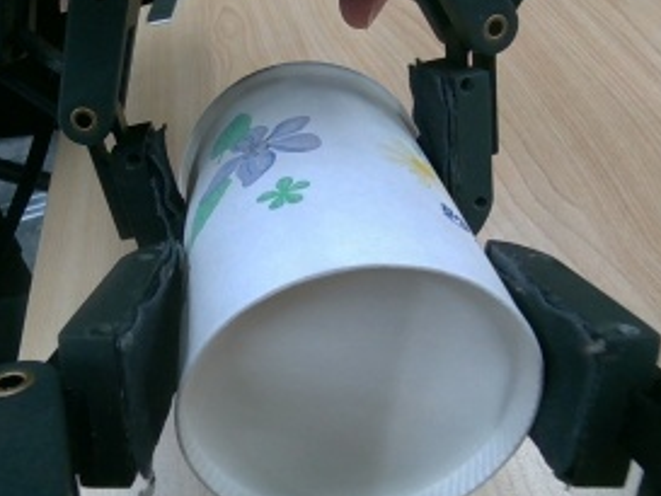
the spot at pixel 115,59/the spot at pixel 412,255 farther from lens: The spot at pixel 115,59
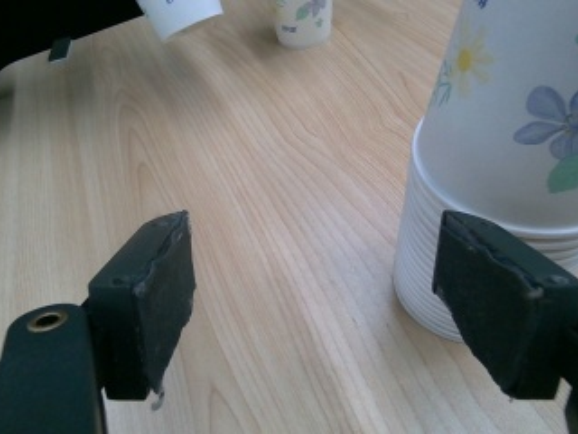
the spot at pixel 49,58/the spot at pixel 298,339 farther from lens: The spot at pixel 49,58
